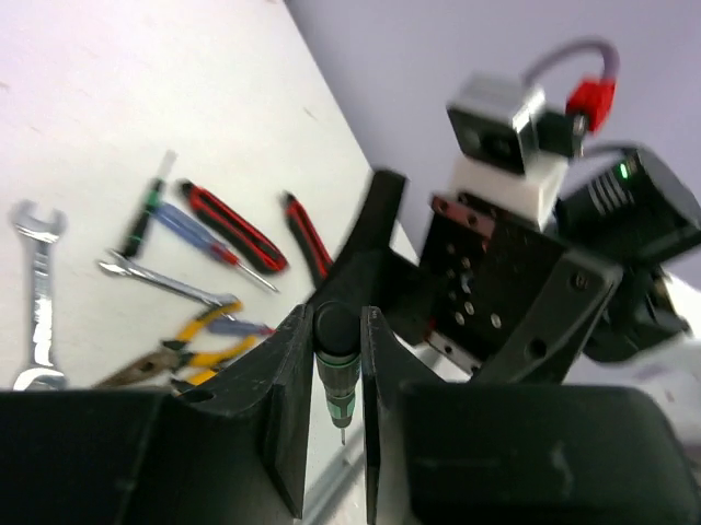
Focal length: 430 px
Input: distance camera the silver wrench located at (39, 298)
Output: 33.9 centimetres
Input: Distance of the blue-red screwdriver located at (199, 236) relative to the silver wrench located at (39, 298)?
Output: 16.0 centimetres
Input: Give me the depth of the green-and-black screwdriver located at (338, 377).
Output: 14.6 centimetres
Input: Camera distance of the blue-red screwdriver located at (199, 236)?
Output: 46.1 centimetres
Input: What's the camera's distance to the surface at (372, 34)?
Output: 73.5 centimetres
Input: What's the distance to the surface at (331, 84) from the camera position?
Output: 80.5 centimetres
